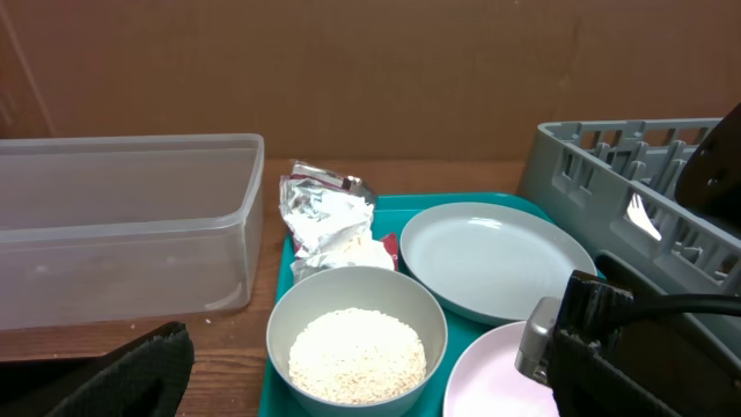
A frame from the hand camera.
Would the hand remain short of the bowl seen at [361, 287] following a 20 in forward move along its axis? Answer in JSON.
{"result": false}
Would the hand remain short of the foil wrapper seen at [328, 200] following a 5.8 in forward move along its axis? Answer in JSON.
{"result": true}
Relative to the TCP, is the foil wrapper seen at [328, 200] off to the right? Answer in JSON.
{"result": false}
